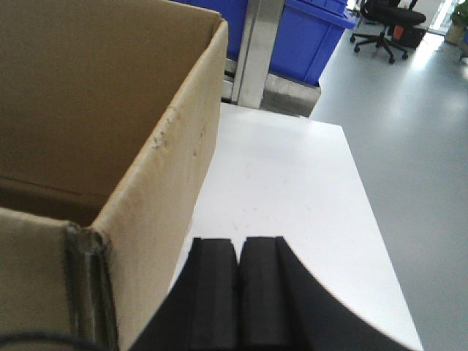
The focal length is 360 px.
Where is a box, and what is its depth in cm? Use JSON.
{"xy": [311, 31], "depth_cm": 66.8}
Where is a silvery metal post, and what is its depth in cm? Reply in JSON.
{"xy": [264, 12], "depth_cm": 62.9}
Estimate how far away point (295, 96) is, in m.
0.759
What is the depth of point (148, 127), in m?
0.383
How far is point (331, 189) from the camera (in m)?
0.591
